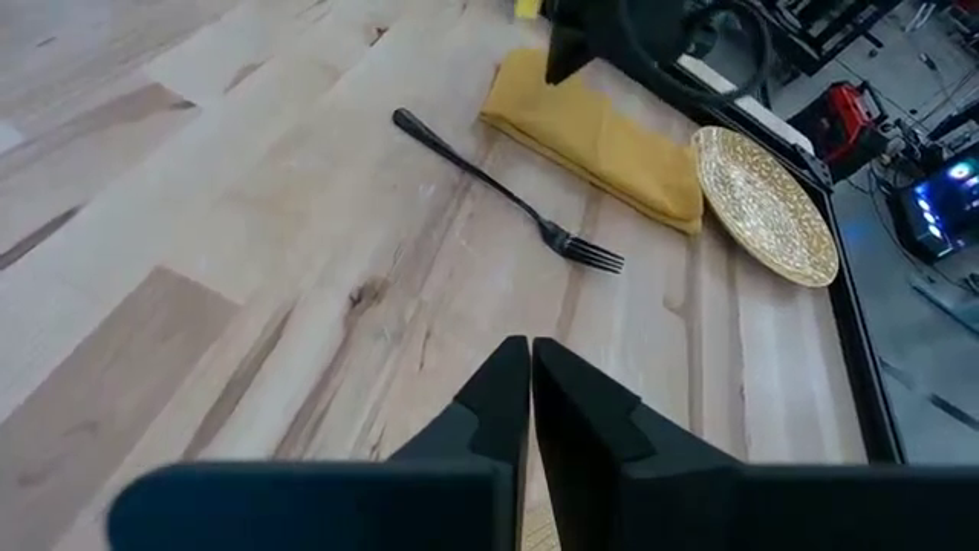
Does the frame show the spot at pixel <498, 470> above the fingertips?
No

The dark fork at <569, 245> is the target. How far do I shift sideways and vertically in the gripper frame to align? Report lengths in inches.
2.2 in to the right / 2.2 in down

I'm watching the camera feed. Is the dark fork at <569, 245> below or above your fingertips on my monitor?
Above

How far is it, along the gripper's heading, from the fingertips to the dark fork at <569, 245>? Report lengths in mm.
Around 269 mm

